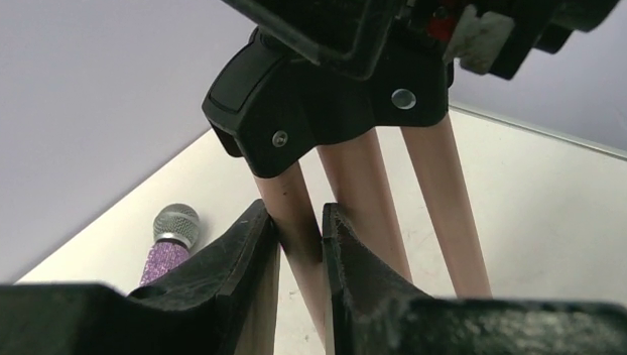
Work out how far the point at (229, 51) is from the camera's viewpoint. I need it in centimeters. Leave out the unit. 62.5
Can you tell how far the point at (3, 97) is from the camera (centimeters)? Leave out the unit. 43.8
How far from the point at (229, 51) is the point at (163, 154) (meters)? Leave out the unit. 0.174
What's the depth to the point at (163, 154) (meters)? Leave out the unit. 0.606
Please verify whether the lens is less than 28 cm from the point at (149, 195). no
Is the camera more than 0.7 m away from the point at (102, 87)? no
